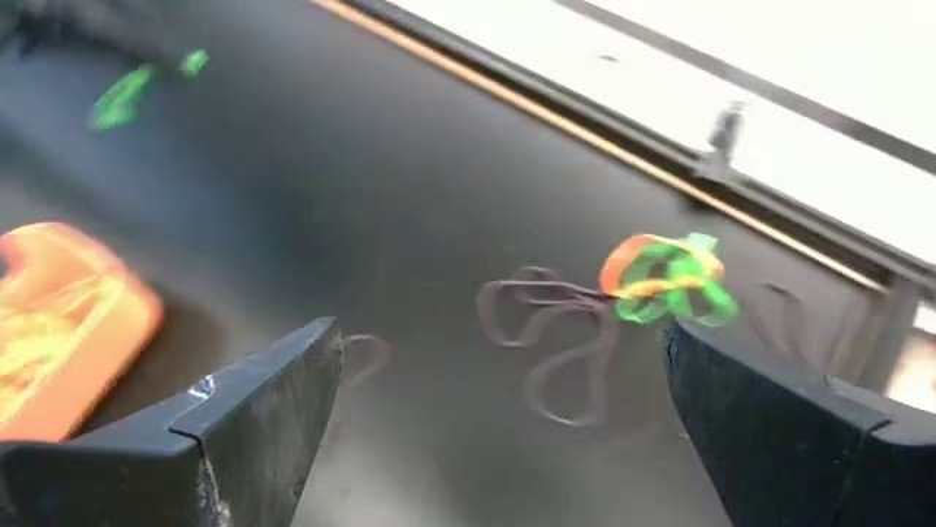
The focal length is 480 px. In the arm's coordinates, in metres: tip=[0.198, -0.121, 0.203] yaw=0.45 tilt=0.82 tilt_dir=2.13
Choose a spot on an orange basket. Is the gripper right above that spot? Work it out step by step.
Orange basket: at (79, 308)
Where the gripper would land: (518, 439)
Error right in the picture: about -0.312 m
Error up in the picture: about 0.087 m
Picture right, in the arm's axes = (cos(yaw), sin(yaw)) = (cos(0.45), sin(0.45)) = (0.900, 0.435)
Picture up, in the arm's axes = (-sin(yaw), cos(yaw)) = (-0.435, 0.900)
Move = error right * picture right + error up * picture up = -0.312 * (0.900, 0.435) + 0.087 * (-0.435, 0.900) = (-0.319, -0.057) m
Goal = tip + move = (0.198, -0.121) + (-0.319, -0.057) = (-0.121, -0.178) m
Distance to move = sqrt((-0.319)^2 + (-0.057)^2) = 0.324 m
Lined up (within 0.02 m)? 0.324 >= 0.02, so no
